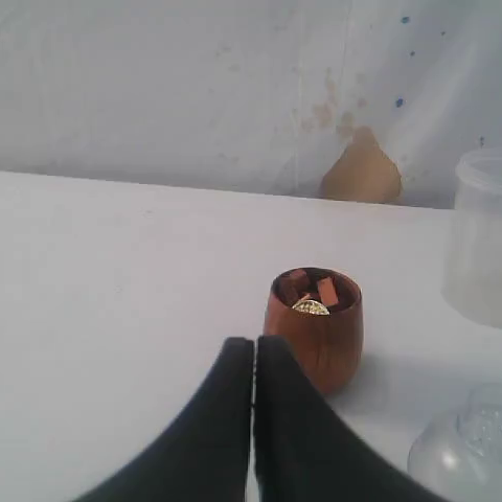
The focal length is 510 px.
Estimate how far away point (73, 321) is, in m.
0.468
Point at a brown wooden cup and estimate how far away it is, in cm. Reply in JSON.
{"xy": [325, 342], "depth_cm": 35.3}
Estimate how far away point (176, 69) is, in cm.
75.5
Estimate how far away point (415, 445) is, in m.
0.349
